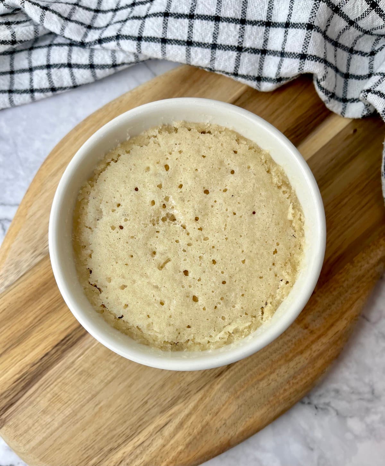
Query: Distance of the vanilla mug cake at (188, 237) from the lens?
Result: 225 mm
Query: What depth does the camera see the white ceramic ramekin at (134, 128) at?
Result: 229 mm
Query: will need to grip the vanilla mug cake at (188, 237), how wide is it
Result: 85 mm
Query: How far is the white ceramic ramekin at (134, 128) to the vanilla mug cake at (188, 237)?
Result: 45 mm
